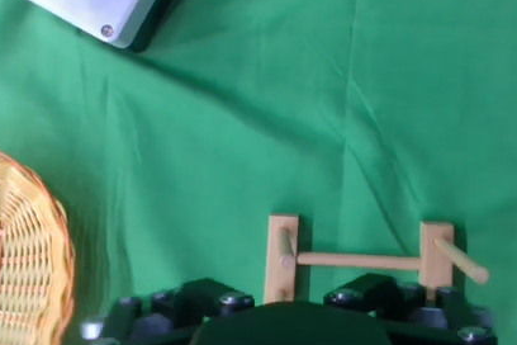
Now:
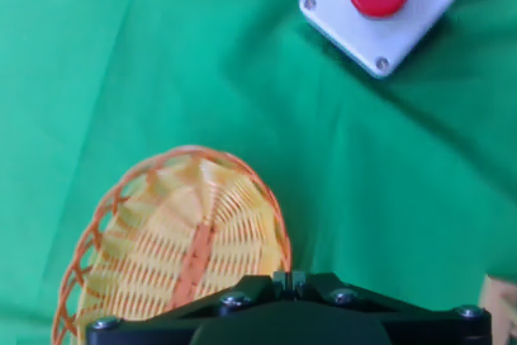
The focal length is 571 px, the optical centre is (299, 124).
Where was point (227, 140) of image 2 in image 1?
out of view
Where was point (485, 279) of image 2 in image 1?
[269, 219]
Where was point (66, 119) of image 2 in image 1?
out of view
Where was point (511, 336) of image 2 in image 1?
[297, 265]
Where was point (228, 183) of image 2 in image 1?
[5, 178]
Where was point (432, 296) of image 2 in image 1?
[224, 243]
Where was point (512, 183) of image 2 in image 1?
[277, 124]
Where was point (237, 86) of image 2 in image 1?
out of view
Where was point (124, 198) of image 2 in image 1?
out of view
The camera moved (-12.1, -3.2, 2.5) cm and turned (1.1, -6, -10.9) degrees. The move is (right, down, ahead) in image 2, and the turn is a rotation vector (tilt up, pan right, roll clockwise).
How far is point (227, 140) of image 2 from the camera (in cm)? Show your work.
Same point in image 1: out of view, so can't triangulate
Estimated depth ~ 41.9 cm
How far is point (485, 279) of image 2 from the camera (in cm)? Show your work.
Same point in image 1: (269, 219)
Lens distortion: small
Without the rotation = (269, 219) rotated by (-1.1, 6, 10.9) degrees = (310, 228)
Parallax in x = 310 - 485 = -175 px
Pixels from centre = 310 - 299 = 11 px
Depth = (focal length * move right - pixels from centre * move ahead) / parallax = (571 * (-12.1) - 11 * 2.5) / (-175) = (-6909.1 - 27.5) / (-175) = -6936.6 / (-175) = 39.6 cm
